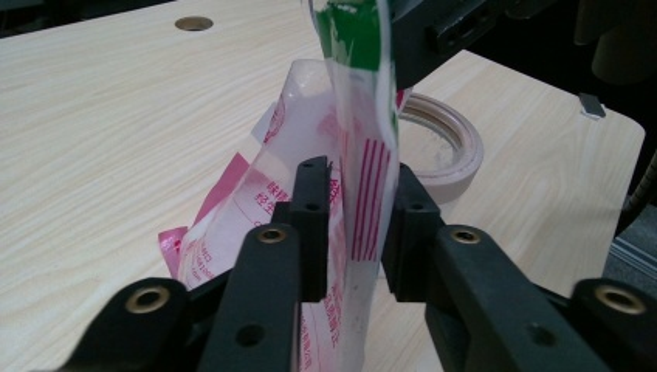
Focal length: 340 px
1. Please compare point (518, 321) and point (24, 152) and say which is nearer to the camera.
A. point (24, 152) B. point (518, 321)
B.
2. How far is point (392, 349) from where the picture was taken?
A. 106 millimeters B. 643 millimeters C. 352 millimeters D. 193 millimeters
D.
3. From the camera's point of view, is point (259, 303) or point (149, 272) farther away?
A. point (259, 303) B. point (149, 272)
B.
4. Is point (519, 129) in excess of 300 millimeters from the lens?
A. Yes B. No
A.
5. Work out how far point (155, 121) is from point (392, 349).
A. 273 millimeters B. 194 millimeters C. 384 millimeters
A.
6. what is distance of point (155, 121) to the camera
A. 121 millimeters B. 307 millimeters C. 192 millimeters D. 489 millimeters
B.
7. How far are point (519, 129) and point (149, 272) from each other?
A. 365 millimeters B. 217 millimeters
A.
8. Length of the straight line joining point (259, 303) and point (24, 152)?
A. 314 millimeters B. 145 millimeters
A.
